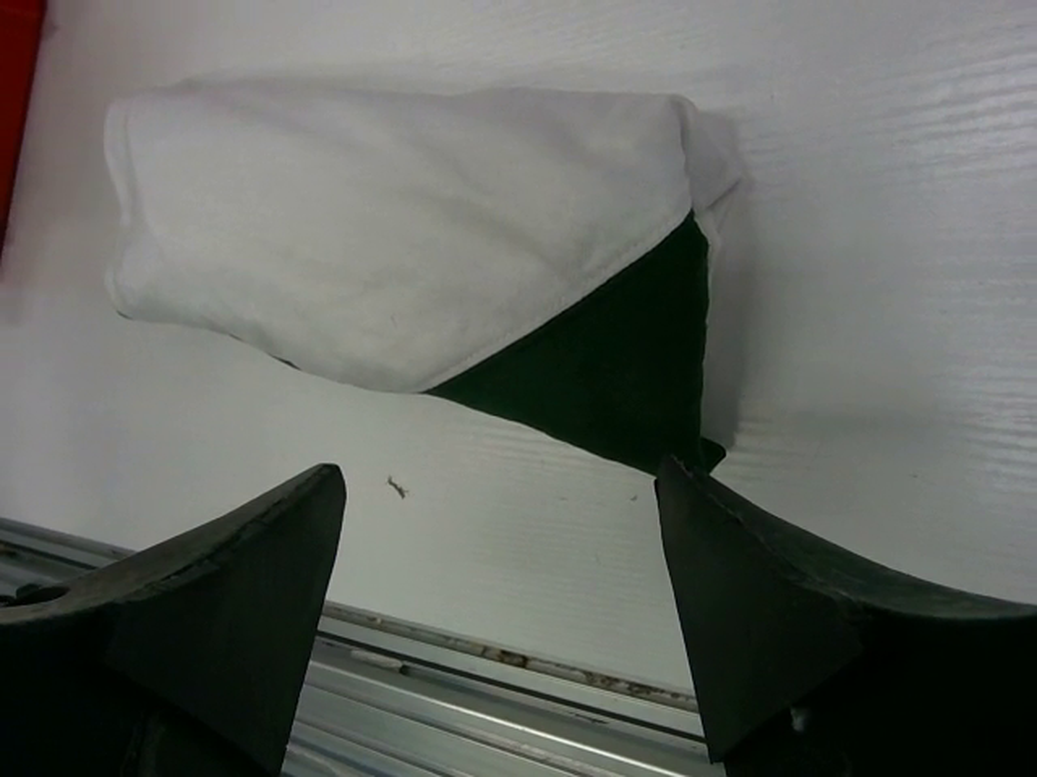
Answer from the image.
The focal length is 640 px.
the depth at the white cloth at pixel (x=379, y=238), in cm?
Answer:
Seen from the camera, the white cloth at pixel (x=379, y=238) lies at a depth of 20.4cm.
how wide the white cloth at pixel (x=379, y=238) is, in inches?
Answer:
From the image, the width of the white cloth at pixel (x=379, y=238) is estimated at 3.8in.
